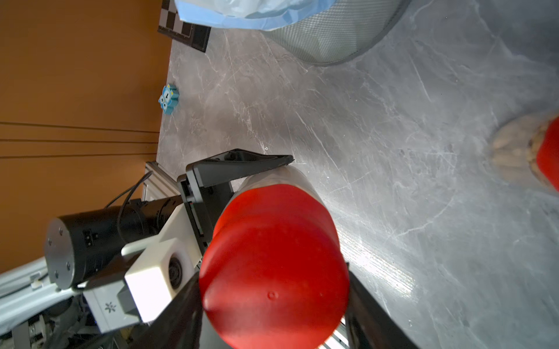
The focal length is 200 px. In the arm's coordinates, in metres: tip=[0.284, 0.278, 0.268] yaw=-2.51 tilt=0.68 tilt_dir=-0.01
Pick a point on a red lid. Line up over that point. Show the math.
Red lid: at (274, 279)
Where the gripper would land: (274, 282)
Offset right in the image ≈ 0.010 m
Offset up in the image ≈ 0.014 m
Image right, in the arm's axes = (cos(yaw), sin(yaw)) = (cos(-2.51), sin(-2.51)) = (-0.807, -0.590)
Image up, in the arm's axes = (-sin(yaw), cos(yaw)) = (0.590, -0.807)
Move = offset right × image right + offset up × image up = 0.010 × (-0.807, -0.590) + 0.014 × (0.590, -0.807) = (0.000, -0.017) m
Target = tip + move = (0.284, 0.278) + (0.000, -0.017) = (0.284, 0.261) m
Distance to move = √(0.000² + (-0.017)²) = 0.017 m
Lined up before the move (within 0.02 m)? 0.017 < 0.02, so yes
